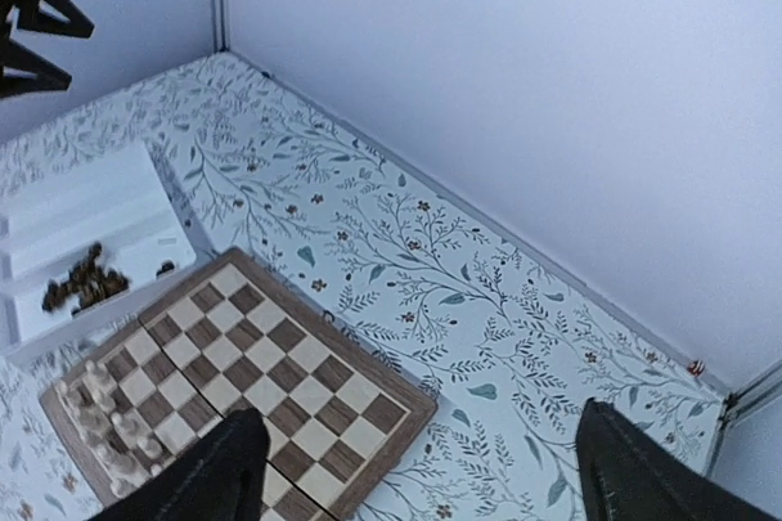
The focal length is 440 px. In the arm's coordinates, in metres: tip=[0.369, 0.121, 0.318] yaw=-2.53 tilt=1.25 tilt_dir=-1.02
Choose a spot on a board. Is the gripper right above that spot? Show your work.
Board: pixel (229, 341)
Spot straight below the gripper: below the image
Error right in the image ~ -0.137 m
Error up in the image ~ 0.165 m
Image right, in the arm's axes = (cos(yaw), sin(yaw)) = (cos(-2.53), sin(-2.53)) = (-0.819, -0.574)
Image up, in the arm's axes = (-sin(yaw), cos(yaw)) = (0.574, -0.819)
Move = error right * image right + error up * image up = -0.137 * (-0.819, -0.574) + 0.165 * (0.574, -0.819) = (0.207, -0.056) m
Goal = tip + move = (0.369, 0.121) + (0.207, -0.056) = (0.576, 0.065) m
Distance to move = sqrt(0.207**2 + (-0.056)**2) = 0.214 m
Lined up (within 0.02 m)? 0.214 >= 0.02, so no
